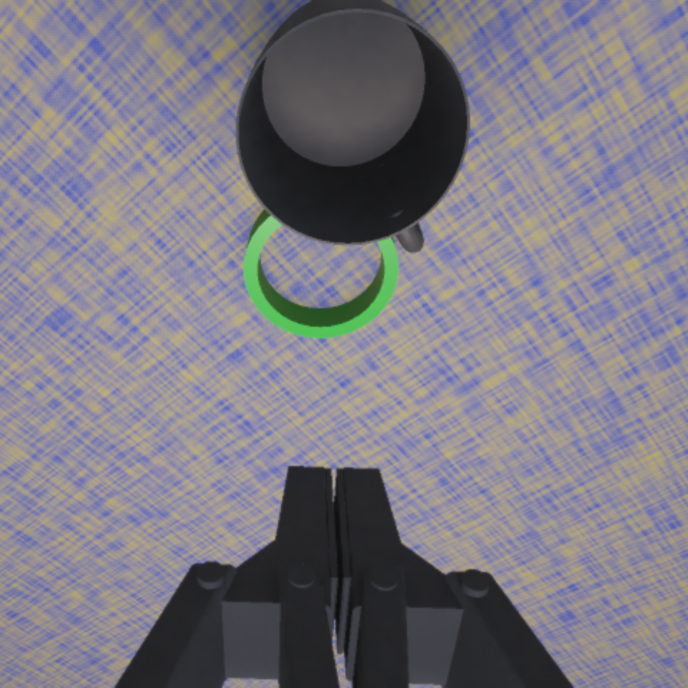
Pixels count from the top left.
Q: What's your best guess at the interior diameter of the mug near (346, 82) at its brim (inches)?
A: 3.6
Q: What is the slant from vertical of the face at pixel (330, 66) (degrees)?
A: 90
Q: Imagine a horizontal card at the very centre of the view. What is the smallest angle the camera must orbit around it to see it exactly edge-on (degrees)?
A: 57
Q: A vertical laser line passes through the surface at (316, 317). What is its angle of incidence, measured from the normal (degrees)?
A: 90
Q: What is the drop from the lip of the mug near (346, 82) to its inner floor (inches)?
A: 3.9
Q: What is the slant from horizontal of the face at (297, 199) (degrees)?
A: 89
